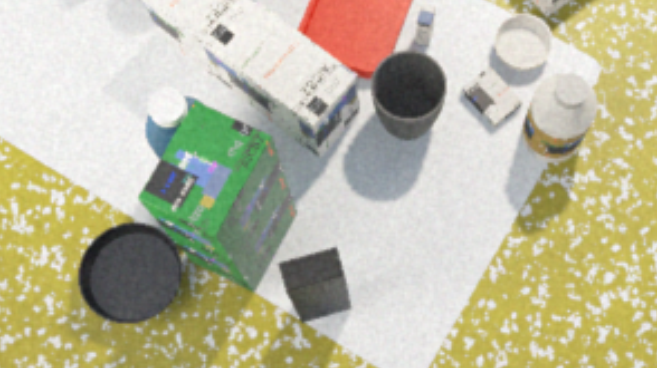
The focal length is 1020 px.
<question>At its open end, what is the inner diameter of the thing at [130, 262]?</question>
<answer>9.5 cm</answer>
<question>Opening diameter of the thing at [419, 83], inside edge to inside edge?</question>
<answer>6.8 cm</answer>
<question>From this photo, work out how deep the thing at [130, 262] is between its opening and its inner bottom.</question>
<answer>2.0 cm</answer>
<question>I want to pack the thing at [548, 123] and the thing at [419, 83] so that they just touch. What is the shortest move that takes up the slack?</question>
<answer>8.0 cm</answer>
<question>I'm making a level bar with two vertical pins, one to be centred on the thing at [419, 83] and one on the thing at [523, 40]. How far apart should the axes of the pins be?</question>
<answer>14.0 cm</answer>
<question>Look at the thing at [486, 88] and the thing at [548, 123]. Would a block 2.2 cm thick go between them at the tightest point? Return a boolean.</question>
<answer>false</answer>
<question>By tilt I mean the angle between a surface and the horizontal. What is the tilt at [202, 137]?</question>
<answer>0 degrees</answer>
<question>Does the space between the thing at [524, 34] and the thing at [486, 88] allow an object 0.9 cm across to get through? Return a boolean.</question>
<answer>true</answer>
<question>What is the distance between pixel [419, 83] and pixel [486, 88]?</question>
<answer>6.9 cm</answer>
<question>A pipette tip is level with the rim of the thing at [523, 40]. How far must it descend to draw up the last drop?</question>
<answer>1.6 cm</answer>
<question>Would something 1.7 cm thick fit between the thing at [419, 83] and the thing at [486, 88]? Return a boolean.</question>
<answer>true</answer>
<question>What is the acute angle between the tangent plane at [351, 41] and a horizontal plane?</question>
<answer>0 degrees</answer>
